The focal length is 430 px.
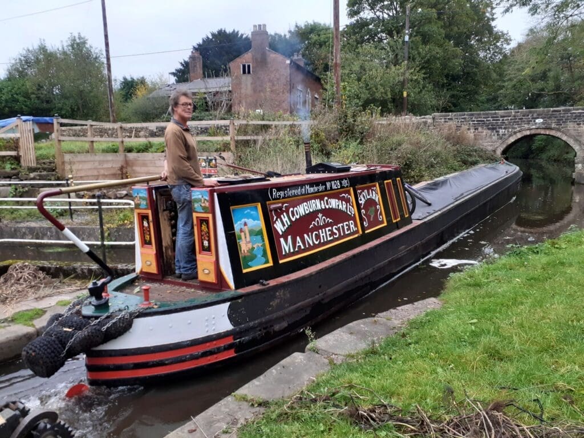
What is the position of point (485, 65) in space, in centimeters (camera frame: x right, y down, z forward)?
(1647, -1308, 3678)

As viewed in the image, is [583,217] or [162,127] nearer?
[583,217]

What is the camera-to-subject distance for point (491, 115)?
22391mm

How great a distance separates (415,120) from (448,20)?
2032 centimetres

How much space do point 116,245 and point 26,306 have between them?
7.37 feet

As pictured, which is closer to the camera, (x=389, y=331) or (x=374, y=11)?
(x=389, y=331)

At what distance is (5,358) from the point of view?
13.3 feet

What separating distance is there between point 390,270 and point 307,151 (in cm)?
219

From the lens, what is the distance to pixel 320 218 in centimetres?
519

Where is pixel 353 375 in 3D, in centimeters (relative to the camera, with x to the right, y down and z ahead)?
(41, 105, 290)

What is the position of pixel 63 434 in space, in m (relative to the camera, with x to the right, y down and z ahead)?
(-1.20, 1.13, 2.27)

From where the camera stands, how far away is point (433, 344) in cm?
339

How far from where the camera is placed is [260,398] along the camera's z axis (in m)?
2.80

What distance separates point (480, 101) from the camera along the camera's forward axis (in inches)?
1460

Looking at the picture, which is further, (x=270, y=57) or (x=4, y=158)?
(x=270, y=57)

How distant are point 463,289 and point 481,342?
1.94m

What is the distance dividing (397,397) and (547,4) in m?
19.4

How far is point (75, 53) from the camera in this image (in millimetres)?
31234

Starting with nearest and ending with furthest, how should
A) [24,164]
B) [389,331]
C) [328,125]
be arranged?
[389,331], [24,164], [328,125]

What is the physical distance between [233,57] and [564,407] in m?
44.7

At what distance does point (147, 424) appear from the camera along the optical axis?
3344mm

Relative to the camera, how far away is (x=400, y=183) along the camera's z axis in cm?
711

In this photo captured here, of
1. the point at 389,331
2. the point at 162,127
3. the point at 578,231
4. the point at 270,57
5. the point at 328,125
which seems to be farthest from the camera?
the point at 270,57
